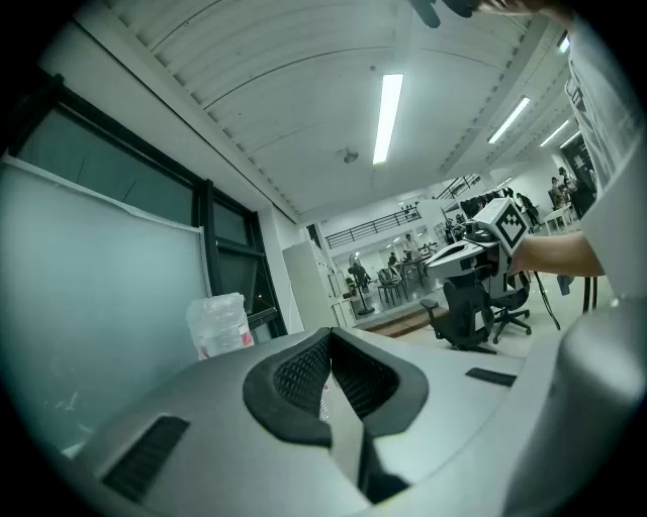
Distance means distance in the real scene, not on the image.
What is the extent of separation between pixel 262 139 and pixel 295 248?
4.539 ft

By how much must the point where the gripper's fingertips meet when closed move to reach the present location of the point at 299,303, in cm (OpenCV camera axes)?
(-34.9, 56.1, 178.9)

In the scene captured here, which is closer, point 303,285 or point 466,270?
point 466,270

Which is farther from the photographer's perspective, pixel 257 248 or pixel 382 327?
pixel 382 327

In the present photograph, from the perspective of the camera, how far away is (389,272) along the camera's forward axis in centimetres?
358.5

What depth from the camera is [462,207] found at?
226.0 centimetres

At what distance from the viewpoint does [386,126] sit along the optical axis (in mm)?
1236

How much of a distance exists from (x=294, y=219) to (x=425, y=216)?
19.911 ft

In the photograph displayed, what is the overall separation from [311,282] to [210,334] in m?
1.433

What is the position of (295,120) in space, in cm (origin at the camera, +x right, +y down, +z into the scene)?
(-31.8, -141.4, 126.4)

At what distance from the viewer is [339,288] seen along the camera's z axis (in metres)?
2.628

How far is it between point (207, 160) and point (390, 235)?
737.6 centimetres

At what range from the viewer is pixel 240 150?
4.540ft

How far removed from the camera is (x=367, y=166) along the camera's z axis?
2325 millimetres

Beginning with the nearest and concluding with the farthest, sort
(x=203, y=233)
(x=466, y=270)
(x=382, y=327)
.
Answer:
1. (x=466, y=270)
2. (x=203, y=233)
3. (x=382, y=327)

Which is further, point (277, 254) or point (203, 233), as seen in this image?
point (277, 254)

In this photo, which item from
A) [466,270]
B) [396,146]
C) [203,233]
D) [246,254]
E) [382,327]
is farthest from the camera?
[382,327]

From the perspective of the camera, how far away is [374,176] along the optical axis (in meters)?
2.651

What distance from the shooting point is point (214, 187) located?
1.404 meters

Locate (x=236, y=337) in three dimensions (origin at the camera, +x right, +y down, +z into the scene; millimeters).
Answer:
(-400, 364, 571)

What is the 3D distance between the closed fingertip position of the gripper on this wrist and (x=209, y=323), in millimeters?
686

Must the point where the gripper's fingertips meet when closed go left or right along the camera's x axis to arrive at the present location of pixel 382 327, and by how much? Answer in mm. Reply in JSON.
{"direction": "right", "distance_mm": 991}

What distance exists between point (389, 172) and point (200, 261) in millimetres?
3231

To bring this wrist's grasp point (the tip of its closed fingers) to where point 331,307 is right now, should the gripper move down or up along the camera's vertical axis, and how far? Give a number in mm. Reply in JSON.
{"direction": "down", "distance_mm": 598}

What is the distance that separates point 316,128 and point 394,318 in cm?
311.8

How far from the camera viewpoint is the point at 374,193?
309.9 cm

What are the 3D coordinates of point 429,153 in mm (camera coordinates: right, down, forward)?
(1941, -1930, 2234)
